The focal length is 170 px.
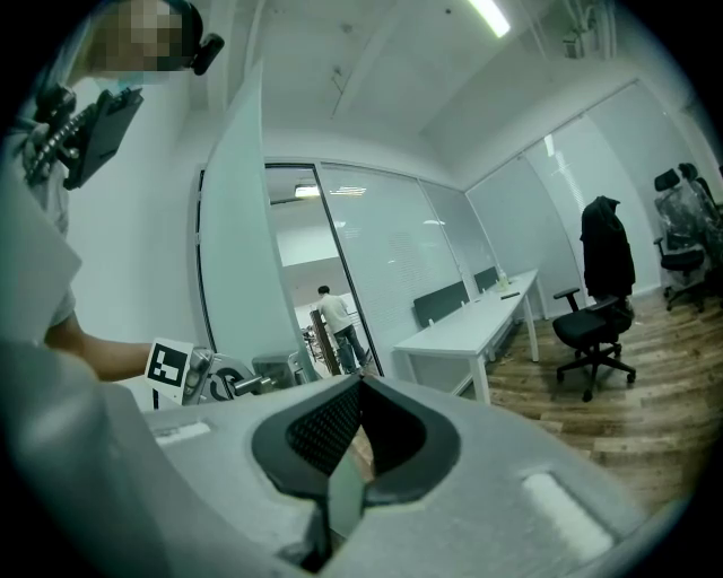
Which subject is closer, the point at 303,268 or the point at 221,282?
the point at 221,282

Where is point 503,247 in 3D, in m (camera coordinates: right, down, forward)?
(2.018, -0.605, 2.052)

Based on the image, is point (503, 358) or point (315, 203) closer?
point (503, 358)

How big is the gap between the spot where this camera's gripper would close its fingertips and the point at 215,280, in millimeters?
1017

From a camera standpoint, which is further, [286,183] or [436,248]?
[286,183]

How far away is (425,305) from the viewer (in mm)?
1252

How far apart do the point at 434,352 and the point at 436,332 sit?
278 mm

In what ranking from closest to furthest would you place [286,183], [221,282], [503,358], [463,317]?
[221,282] → [463,317] → [503,358] → [286,183]

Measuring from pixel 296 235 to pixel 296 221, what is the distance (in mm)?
302

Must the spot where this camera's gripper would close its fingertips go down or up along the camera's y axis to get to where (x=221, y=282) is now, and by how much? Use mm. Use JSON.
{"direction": "up", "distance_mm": 87}

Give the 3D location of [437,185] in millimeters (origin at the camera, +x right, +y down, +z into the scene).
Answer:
(965, -1373, 1955)

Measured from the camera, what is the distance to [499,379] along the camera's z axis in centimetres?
117.5

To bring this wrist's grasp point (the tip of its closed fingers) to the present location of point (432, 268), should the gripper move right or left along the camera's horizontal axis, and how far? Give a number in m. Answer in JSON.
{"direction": "right", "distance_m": 0.610}

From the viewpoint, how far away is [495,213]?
6.658 ft

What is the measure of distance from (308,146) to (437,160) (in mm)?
2131

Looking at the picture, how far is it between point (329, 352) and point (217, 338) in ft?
6.674

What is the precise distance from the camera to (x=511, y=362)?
130.7cm

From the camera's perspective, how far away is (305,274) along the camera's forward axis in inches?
127.97

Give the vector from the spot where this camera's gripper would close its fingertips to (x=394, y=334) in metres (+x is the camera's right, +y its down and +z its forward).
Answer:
(0.212, 0.258, 1.024)

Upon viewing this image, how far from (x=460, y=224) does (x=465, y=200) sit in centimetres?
75.2

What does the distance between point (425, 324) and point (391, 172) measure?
1539 mm

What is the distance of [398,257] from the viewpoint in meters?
1.317

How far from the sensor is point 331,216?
3.743ft

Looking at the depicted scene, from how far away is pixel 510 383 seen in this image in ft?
3.482

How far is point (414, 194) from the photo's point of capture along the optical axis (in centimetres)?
165.0

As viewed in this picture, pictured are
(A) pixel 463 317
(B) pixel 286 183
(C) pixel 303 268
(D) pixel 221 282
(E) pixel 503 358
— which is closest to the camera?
(D) pixel 221 282

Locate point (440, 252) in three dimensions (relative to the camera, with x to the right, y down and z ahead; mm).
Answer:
(740, -364, 1579)
